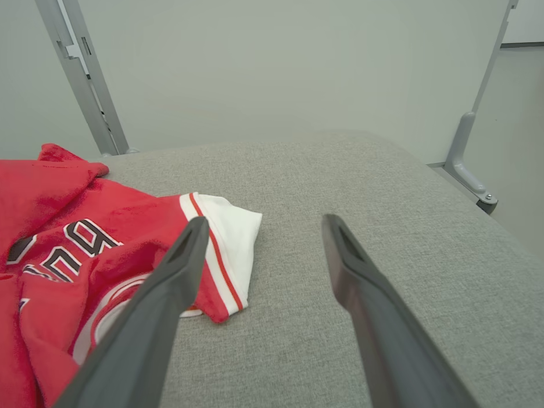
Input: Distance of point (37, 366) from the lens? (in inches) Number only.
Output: 5.4
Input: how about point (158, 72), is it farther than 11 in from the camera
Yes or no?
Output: Yes.
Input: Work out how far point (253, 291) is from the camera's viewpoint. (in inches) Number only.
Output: 8.8
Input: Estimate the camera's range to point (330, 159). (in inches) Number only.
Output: 15.5
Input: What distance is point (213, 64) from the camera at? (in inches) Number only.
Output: 25.6
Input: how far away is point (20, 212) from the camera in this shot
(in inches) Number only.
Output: 9.9
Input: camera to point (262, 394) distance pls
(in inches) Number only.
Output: 6.8
